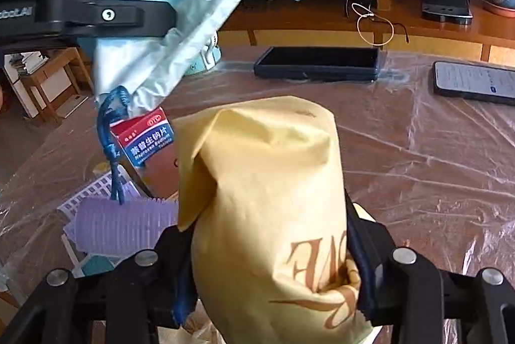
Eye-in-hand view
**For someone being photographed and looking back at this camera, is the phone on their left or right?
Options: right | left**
left

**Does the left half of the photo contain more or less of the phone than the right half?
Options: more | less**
less

